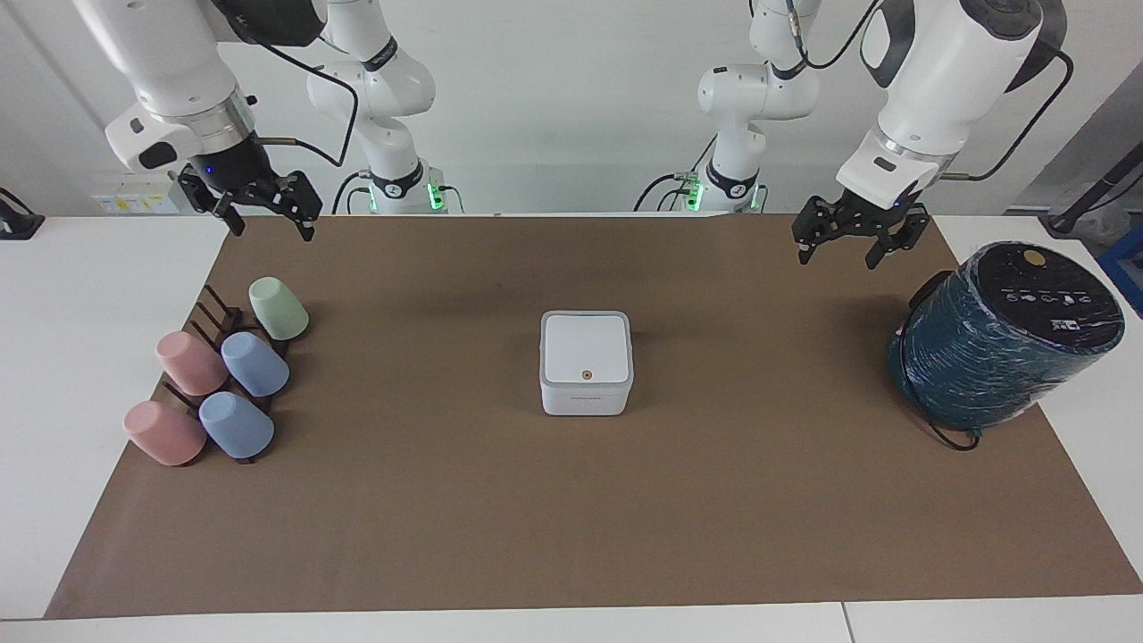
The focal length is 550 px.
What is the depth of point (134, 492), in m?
0.859
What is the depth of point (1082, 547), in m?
0.850
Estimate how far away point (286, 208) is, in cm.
66.5
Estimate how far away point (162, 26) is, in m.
0.459
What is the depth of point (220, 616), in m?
0.763
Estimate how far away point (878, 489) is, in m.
0.887
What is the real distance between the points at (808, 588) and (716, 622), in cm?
14.7
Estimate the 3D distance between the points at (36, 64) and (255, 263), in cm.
110.3
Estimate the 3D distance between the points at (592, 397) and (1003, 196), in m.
2.149
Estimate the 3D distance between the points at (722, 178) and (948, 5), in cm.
82.7
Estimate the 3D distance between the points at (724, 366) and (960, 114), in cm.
58.4
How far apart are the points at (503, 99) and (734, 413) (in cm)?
122.5
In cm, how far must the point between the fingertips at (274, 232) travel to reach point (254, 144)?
15.1
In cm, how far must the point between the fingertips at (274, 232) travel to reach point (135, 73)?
25.9
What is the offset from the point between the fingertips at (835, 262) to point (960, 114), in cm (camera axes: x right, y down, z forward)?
0.1, -11.1, -23.9
